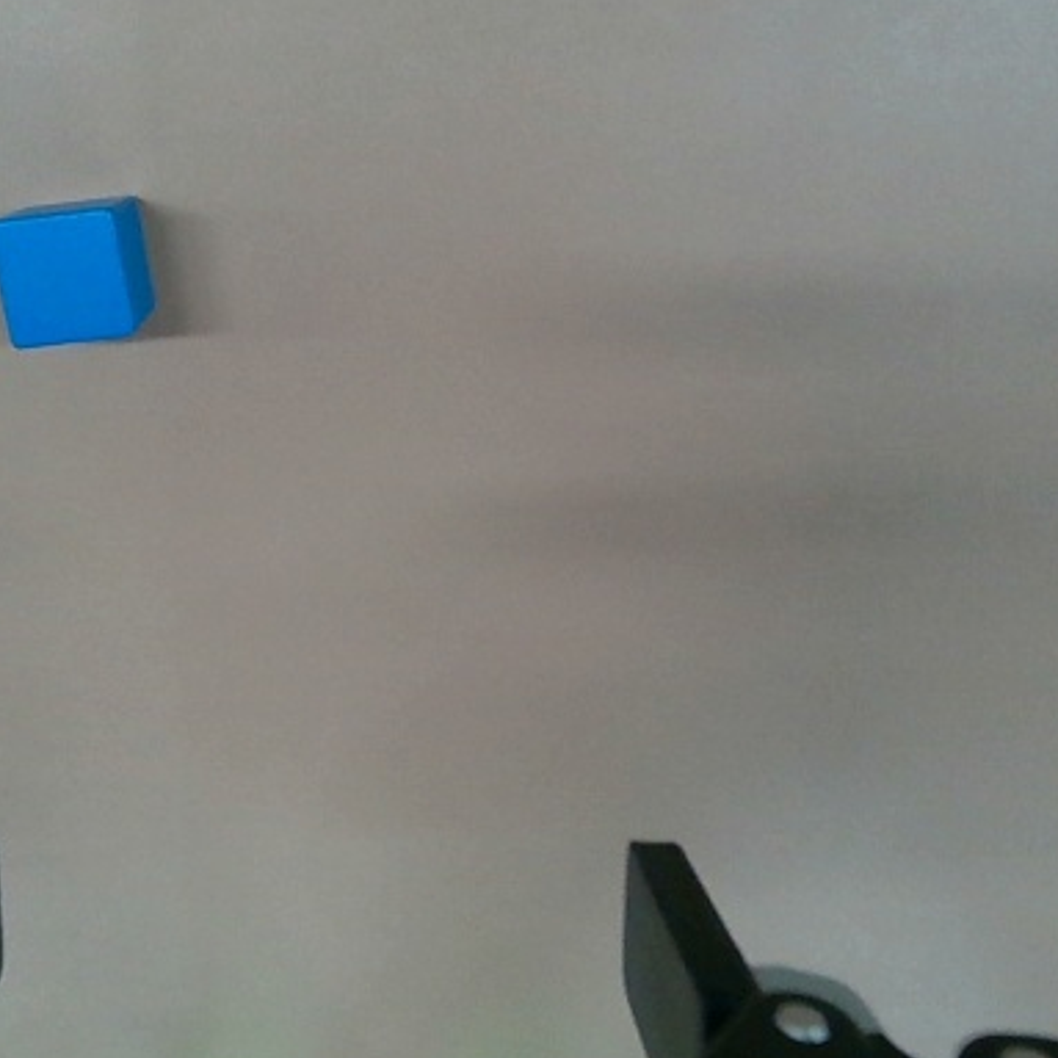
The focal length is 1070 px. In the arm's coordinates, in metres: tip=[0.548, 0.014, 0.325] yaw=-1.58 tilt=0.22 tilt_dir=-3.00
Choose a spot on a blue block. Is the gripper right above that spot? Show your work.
Blue block: pixel (70, 261)
Where the gripper would land: (336, 378)
Offset right in the image ≈ -0.099 m
Offset up in the image ≈ 0.059 m
Image right, in the arm's axes = (cos(yaw), sin(yaw)) = (cos(-1.58), sin(-1.58)) = (-0.009, -1.000)
Image up, in the arm's axes = (-sin(yaw), cos(yaw)) = (1.000, -0.009)
Move = offset right * image right + offset up * image up = -0.099 * (-0.009, -1.000) + 0.059 * (1.000, -0.009) = (0.060, 0.098) m
New position = tip + move = (0.548, 0.014) + (0.060, 0.098) = (0.608, 0.112) m
Distance to move = sqrt(0.060^2 + 0.098^2) = 0.115 m
Lined up (within 0.02 m)? 0.115 >= 0.02, so no
